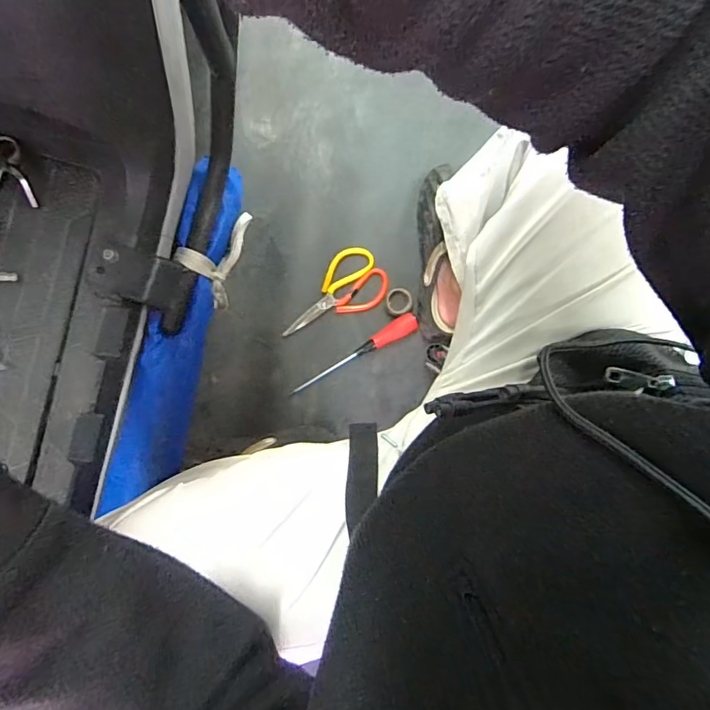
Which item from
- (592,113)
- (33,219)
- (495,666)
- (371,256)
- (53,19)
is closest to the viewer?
(592,113)

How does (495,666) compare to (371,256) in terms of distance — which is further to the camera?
(371,256)

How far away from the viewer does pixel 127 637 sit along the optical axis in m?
0.272

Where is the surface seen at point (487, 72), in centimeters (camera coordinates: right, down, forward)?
(4.8, -10.2, 17.3)

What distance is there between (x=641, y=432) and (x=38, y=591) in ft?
0.969

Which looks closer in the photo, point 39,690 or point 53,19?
point 39,690

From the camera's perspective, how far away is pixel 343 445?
1.755ft

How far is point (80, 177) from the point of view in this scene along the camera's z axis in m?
0.481

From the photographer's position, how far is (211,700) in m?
0.296

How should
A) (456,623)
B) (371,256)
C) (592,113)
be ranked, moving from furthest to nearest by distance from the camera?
1. (371,256)
2. (456,623)
3. (592,113)

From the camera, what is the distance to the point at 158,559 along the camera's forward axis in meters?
0.311

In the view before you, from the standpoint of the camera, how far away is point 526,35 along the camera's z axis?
154 millimetres

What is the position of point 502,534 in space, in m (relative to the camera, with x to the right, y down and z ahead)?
(0.079, 0.097, 0.258)

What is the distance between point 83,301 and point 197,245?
0.129 metres

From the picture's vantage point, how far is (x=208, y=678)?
11.78 inches

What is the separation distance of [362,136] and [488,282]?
1.510ft

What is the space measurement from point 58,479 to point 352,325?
50.7 cm

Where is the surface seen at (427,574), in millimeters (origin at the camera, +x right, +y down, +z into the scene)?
(42, 128, 279)

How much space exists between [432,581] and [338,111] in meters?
0.772

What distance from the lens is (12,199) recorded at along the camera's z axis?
47.6 centimetres

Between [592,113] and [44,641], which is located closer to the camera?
[592,113]

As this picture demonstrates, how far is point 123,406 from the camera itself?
1.783 ft

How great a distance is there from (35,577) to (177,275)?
34.0cm
